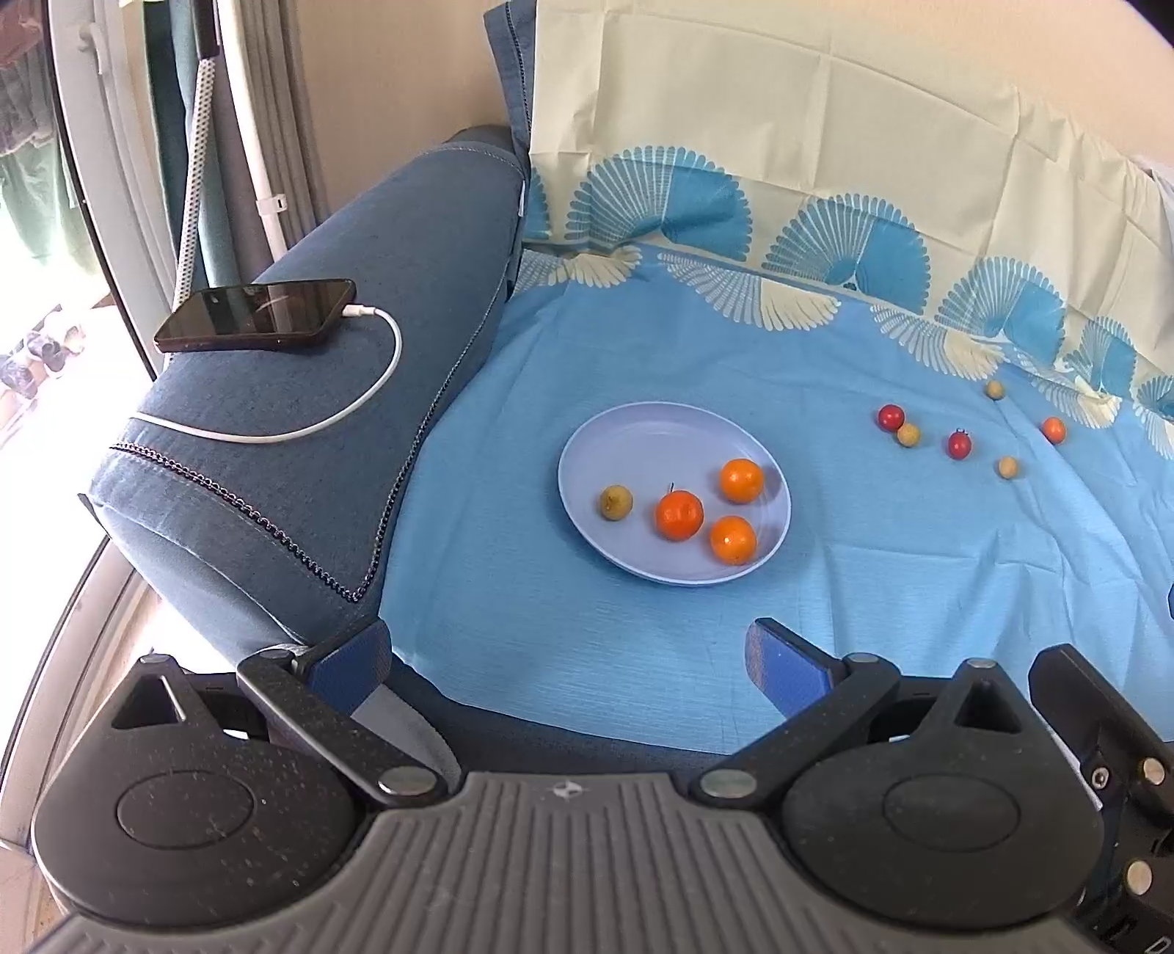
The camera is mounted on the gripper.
**If the yellow-brown round fruit at pixel (617,498) slid steadily leftward across the picture while the phone stayed put, would their side-to-side gap shrink at first?**
yes

**When the wrist drifts right in the image from above the phone, is it going away from or toward the round red tomato at pixel (890,415)?**
toward

**Would the phone have a bigger row number than the yellow-brown round fruit at pixel (617,498) in an image array where row 0 is the top?**
no

**If someone blew on the blue cloth at pixel (915,558) from the side facing away from the middle of the photo, which way would it drift in the image, left or right?**
left

**Is it true that the round red tomato at pixel (890,415) is anywhere but the left half of the image?**
yes

